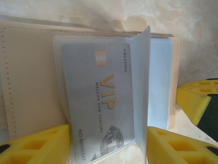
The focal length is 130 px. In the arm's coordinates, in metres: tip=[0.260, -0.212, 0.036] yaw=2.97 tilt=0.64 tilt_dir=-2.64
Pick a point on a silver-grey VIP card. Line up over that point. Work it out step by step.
Silver-grey VIP card: pixel (99, 102)
Going straight down, the gripper lands at: (104, 129)
Offset right in the image ≈ -0.003 m
Offset up in the image ≈ 0.020 m
Image right, in the arm's axes = (cos(yaw), sin(yaw)) = (cos(2.97), sin(2.97)) = (-0.985, 0.171)
Image up, in the arm's axes = (-sin(yaw), cos(yaw)) = (-0.171, -0.985)
Move = offset right × image right + offset up × image up = -0.003 × (-0.985, 0.171) + 0.020 × (-0.171, -0.985) = (0.000, -0.020) m
Target = tip + move = (0.260, -0.212) + (0.000, -0.020) = (0.260, -0.232) m
Distance to move = √(0.000² + (-0.020)²) = 0.02000 m
Lined up before the move (within 0.02 m)? 0.02000 ≥ 0.02, so no
